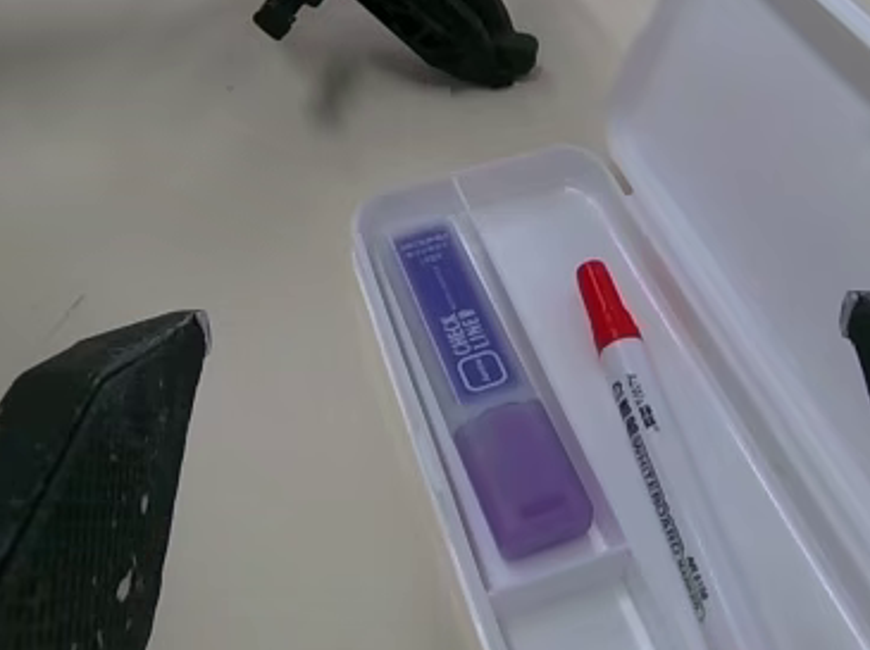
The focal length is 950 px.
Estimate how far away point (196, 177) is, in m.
0.338
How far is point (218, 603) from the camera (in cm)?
23.4
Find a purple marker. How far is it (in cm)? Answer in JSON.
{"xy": [527, 484], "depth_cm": 23.7}
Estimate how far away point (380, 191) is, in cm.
33.0
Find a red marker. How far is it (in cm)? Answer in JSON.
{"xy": [718, 591], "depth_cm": 22.0}
